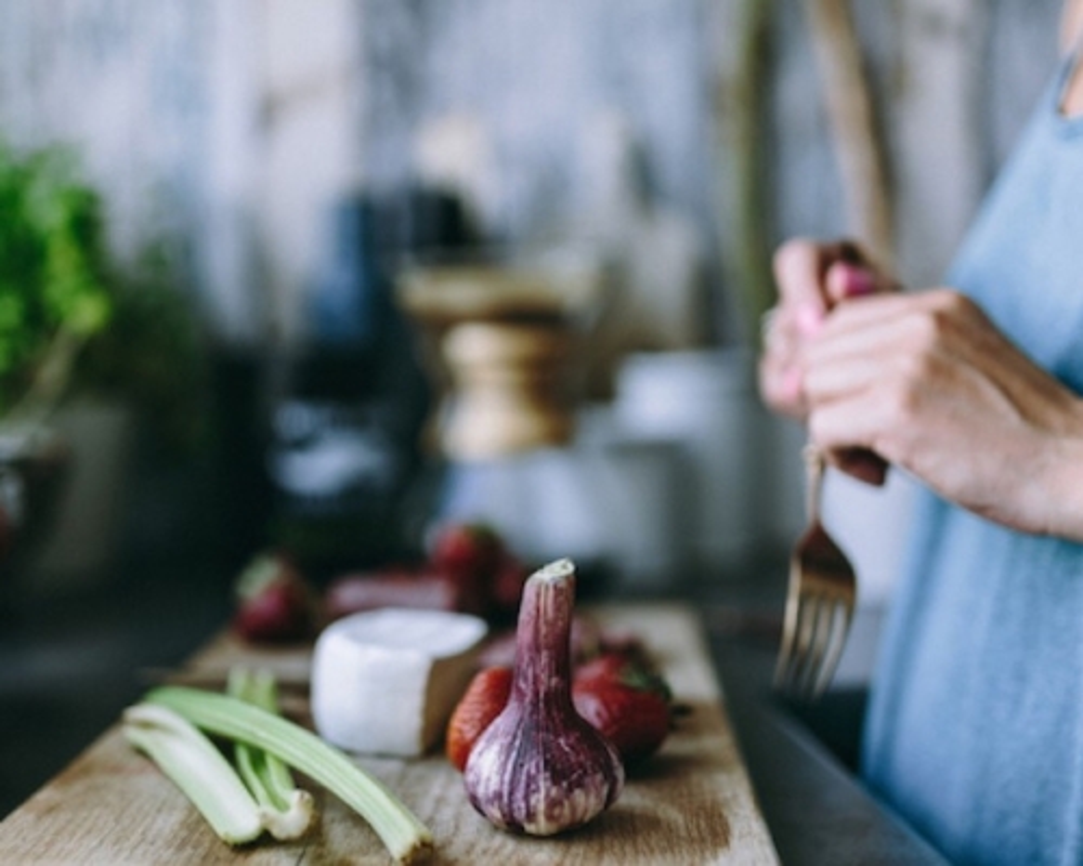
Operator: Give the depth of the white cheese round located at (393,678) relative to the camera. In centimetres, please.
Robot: Looks like 72 centimetres.
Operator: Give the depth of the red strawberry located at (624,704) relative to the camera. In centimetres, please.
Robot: Looks like 70 centimetres.
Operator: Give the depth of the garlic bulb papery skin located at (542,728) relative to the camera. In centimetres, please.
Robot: Looks like 63 centimetres.
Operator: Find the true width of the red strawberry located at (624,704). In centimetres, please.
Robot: I'd say 3 centimetres.
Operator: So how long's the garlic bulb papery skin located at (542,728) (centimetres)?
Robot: I'd say 9 centimetres.
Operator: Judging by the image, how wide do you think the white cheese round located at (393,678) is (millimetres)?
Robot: About 74 millimetres across.
